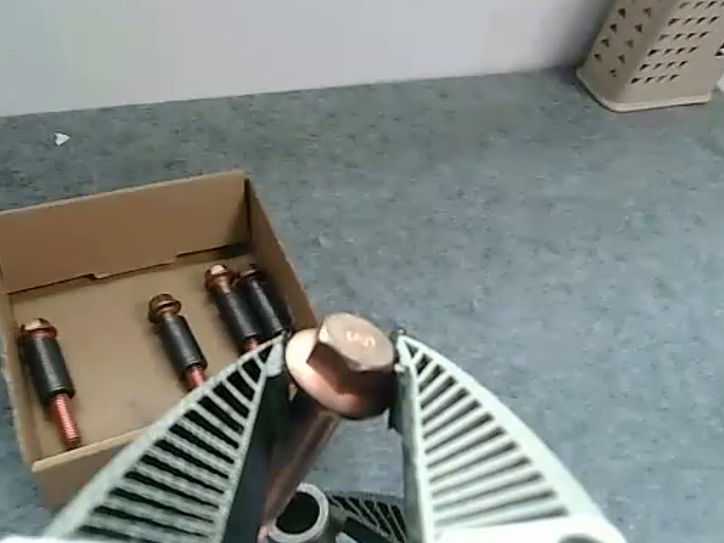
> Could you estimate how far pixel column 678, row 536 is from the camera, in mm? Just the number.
375
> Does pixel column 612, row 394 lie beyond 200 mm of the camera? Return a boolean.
true
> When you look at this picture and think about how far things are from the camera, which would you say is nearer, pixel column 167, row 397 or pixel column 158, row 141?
pixel column 167, row 397
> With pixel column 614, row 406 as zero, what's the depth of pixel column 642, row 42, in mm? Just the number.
160
